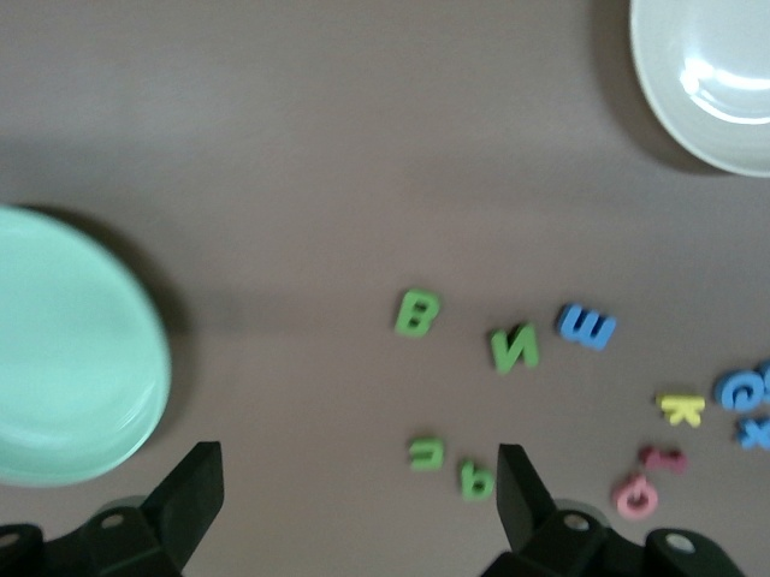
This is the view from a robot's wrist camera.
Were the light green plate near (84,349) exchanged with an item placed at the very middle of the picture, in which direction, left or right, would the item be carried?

left

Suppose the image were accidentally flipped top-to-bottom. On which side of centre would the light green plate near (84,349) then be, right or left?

left

